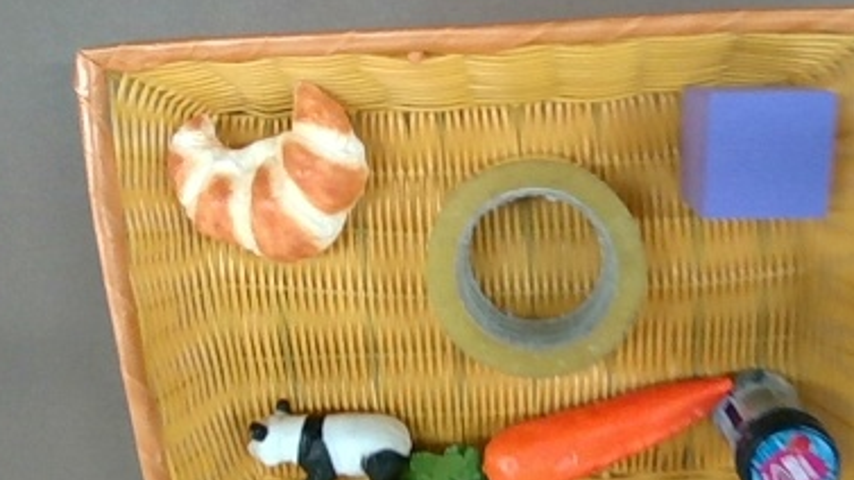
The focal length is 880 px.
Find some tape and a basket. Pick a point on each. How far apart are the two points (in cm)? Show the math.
Tape: pixel (515, 345), depth: about 44.8 cm
Basket: pixel (225, 333), depth: about 49.2 cm
Difference in the image plane: about 16.3 cm
Depth difference = 49.2 - 44.8 = 4.4 cm
Straight-line distance = sqrt(difference in the image plane^2 + depth difference^2) = sqrt(16.3^2 + 4.4^2) = 16.9 cm
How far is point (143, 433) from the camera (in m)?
0.447
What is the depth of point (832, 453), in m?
0.419
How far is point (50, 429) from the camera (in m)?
0.514
